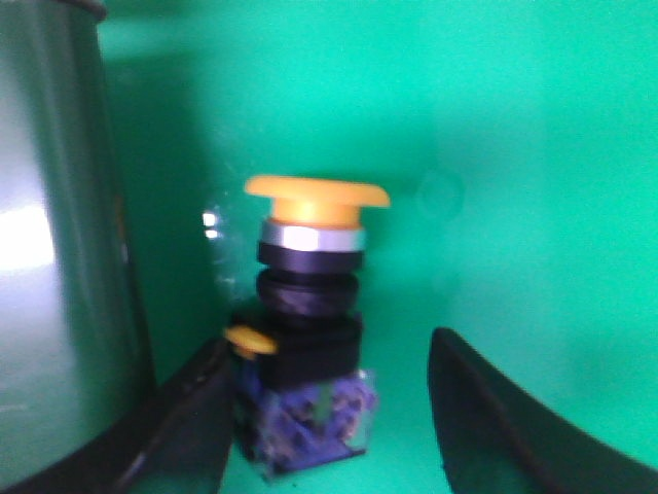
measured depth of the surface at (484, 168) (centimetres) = 17.1
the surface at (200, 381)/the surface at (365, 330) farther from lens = surface at (365, 330)
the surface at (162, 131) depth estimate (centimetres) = 15.3
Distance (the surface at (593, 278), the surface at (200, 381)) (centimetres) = 14.3
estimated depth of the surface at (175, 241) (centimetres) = 15.5
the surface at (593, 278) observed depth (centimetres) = 17.7
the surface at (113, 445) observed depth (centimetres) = 7.4
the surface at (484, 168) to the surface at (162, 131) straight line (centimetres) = 10.4
